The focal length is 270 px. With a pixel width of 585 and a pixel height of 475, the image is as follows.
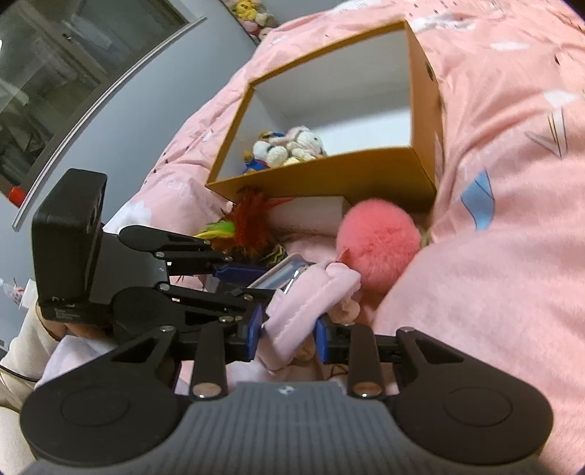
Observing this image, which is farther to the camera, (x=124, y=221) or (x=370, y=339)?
(x=124, y=221)

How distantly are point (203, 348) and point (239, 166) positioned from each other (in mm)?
383

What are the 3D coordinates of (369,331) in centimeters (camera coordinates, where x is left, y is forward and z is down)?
(-2.9, 9.1, 3.1)

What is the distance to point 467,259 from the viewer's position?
0.125 m

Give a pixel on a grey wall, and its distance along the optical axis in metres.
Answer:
[121,119], 1.230 metres

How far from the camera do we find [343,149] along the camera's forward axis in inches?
14.91

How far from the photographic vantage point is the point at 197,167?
0.437 meters

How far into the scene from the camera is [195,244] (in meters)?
0.235

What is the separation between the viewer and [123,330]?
0.128 meters

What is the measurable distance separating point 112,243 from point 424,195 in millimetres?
275

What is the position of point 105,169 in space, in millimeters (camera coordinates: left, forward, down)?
(993, 1209, -413)

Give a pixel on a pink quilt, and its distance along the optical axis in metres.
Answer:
(512, 274), 0.094 metres

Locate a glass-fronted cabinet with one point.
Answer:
(53,73)

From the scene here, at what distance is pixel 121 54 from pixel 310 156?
5.962 ft

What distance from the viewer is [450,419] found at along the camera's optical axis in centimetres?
4.1

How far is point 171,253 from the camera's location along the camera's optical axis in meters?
0.211

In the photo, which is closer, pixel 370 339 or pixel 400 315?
pixel 370 339

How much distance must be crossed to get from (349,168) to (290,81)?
0.854ft

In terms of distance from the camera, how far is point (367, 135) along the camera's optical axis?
0.359 metres

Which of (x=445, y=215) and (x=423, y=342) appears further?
(x=445, y=215)
